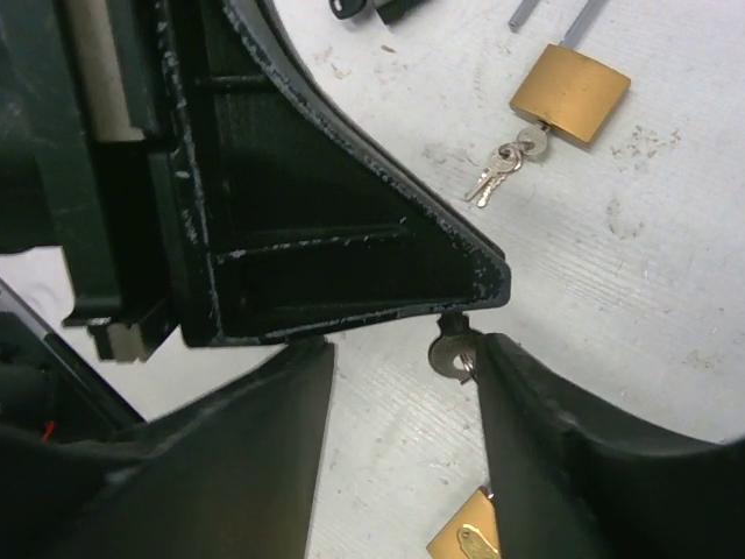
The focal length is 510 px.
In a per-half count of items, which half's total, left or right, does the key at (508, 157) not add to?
left
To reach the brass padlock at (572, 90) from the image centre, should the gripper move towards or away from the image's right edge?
towards
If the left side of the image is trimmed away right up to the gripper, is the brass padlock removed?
no
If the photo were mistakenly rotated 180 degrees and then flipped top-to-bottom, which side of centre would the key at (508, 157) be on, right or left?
left
